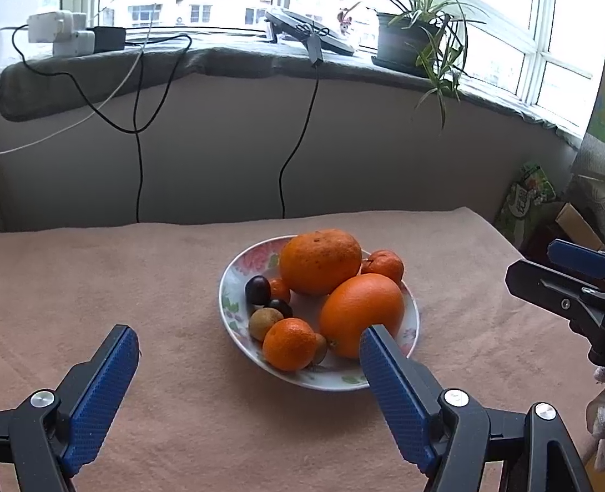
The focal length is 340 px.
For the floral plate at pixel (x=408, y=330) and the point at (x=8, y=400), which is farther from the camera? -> floral plate at pixel (x=408, y=330)
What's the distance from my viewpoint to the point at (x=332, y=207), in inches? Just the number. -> 25.0
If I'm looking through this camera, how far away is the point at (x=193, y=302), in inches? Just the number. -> 11.7
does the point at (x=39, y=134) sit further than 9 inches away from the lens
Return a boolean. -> true
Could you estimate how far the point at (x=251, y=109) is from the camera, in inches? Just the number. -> 18.7
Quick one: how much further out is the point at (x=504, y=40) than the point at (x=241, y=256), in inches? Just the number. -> 42.8
